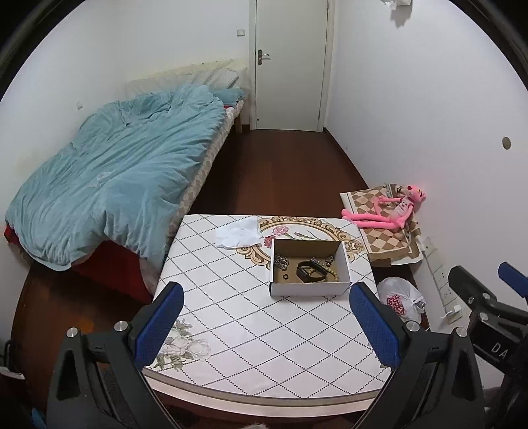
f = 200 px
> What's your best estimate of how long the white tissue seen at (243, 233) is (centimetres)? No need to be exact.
The estimate for the length of the white tissue seen at (243, 233) is 13cm.
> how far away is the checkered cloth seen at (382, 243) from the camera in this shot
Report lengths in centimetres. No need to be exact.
The checkered cloth seen at (382, 243) appears at a camera distance of 86cm.
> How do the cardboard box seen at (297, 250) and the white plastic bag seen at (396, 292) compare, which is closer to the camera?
Between the cardboard box seen at (297, 250) and the white plastic bag seen at (396, 292), the one that comes first in depth is the cardboard box.
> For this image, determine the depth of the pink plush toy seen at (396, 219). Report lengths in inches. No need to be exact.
The range from the camera to the pink plush toy seen at (396, 219) is 32in.
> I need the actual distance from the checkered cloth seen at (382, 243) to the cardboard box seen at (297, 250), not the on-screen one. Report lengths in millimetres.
The straight-line distance between the checkered cloth seen at (382, 243) and the cardboard box seen at (297, 250) is 586mm.
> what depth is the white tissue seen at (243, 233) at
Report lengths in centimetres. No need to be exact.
From the lens, the white tissue seen at (243, 233) is about 58cm away.
